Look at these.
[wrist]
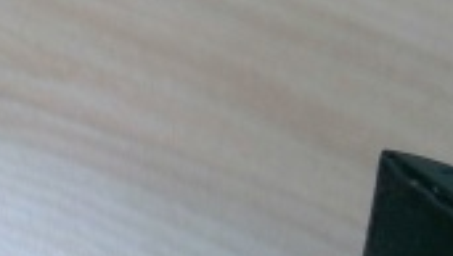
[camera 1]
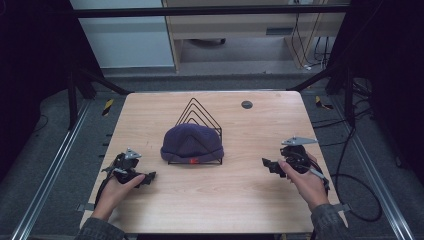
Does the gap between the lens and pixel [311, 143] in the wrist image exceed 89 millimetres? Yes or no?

yes

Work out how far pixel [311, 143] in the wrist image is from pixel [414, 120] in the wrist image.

36 millimetres

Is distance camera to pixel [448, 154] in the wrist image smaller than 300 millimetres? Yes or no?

yes

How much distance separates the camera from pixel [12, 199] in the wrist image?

186 millimetres

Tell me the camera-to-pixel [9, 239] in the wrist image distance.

179 millimetres

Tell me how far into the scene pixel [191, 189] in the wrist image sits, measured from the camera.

194 millimetres

